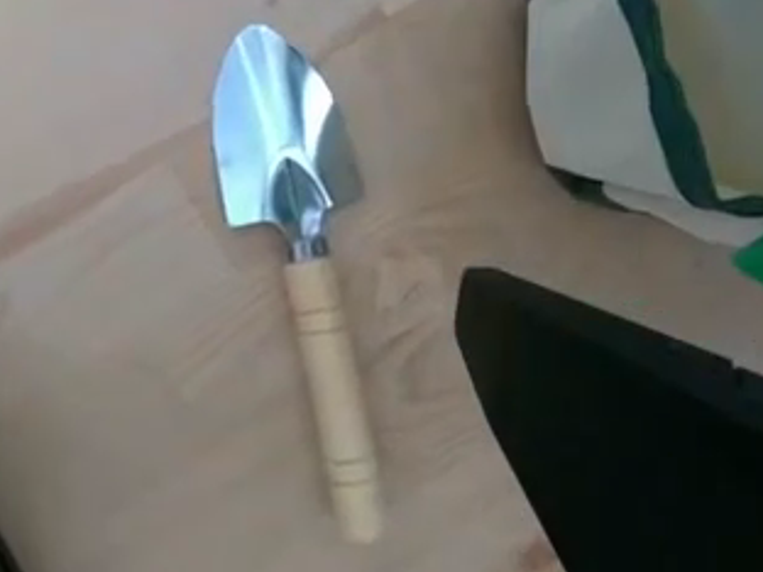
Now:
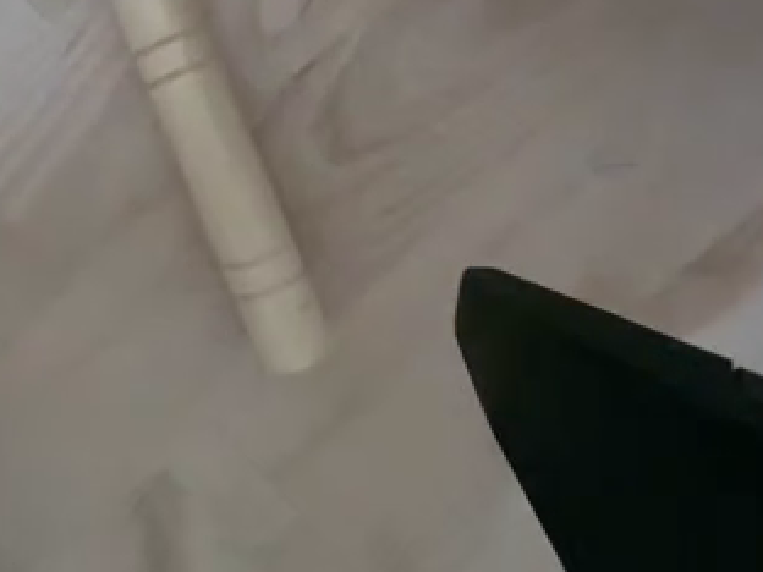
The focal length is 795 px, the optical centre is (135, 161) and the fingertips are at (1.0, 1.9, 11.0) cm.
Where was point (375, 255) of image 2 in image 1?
[426, 470]
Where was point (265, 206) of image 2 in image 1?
[362, 426]
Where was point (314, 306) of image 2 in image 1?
[380, 498]
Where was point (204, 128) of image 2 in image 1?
[332, 370]
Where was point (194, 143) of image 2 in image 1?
[324, 378]
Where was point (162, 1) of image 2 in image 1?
[322, 285]
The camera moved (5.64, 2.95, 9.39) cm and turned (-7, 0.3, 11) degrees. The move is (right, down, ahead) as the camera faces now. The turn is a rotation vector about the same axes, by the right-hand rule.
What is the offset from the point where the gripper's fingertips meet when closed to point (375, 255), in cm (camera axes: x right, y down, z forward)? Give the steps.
Same point in image 1: (426, 470)
Lens distortion: small
With the camera's turn undone = (426, 470) rotated by (7, -0.3, -11) degrees = (454, 305)
Parallax in x = 454 − 375 = 79 px
Pixels from centre = 454 − 135 = 319 px
Depth = (focal length × move right − pixels from centre × move ahead) ÷ parallax = (795 × 5.64 − 319 × 9.39) ÷ 79 = (4483.8 − 2995.41) ÷ 79 = 1488.39 ÷ 79 = 18.8 cm
Right of the camera = (x − centre x) × depth ÷ focal length = (375 − 135) × 18.8 ÷ 795 = 5.7 cm
Down from the camera = (y − centre y) × depth ÷ focal length = (255 − 161) × 18.8 ÷ 795 = 2.2 cm
Offset = (right, down, depth) − fingertips = (5.7, 2.2, 18.8) − (1.0, 1.9, 11.0) = (4.7, 0.3, 7.8) cm
Between the fingers? no
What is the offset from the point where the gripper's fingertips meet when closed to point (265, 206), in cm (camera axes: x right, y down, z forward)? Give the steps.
Same point in image 1: (362, 426)
Lens distortion: small
With the camera's turn undone = (362, 426) rotated by (7, -0.3, -11) degrees = (387, 276)
Parallax in x = 387 − 265 = 122 px
Pixels from centre = 387 − 135 = 252 px
Depth = (focal length × move right − pixels from centre × move ahead) ÷ parallax = (795 × 5.64 − 252 × 9.39) ÷ 122 = (4483.8 − 2366.28) ÷ 122 = 2117.52 ÷ 122 = 17.4 cm
Right of the camera = (x − centre x) × depth ÷ focal length = (265 − 135) × 17.4 ÷ 795 = 2.8 cm
Down from the camera = (y − centre y) × depth ÷ focal length = (206 − 161) × 17.4 ÷ 795 = 1.0 cm
Offset = (right, down, depth) − fingertips = (2.8, 1.0, 17.4) − (1.0, 1.9, 11.0) = (1.8, -0.9, 6.4) cm
Between the fingers? no
